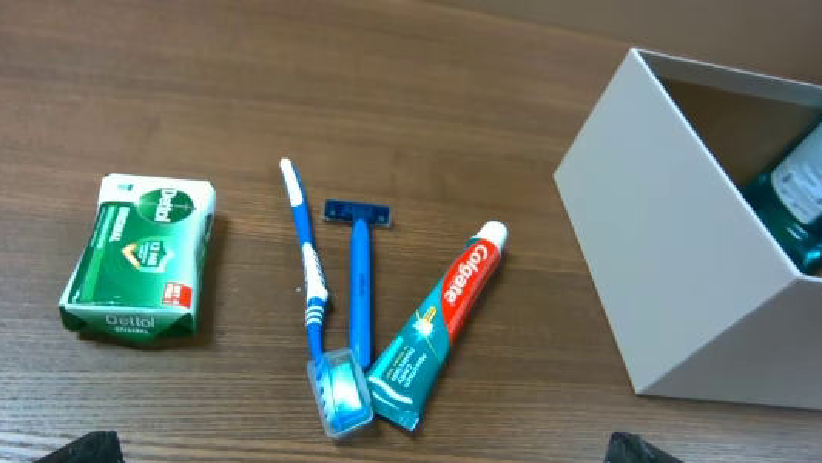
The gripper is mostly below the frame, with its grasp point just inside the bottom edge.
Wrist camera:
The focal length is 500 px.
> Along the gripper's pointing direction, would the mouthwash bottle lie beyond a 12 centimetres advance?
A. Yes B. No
A.
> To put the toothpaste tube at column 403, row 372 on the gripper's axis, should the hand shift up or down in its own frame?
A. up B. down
B.
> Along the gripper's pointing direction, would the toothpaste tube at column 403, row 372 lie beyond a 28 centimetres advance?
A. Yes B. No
B.
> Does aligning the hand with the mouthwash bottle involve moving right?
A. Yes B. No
A.
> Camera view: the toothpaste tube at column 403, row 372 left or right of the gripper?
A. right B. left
A.
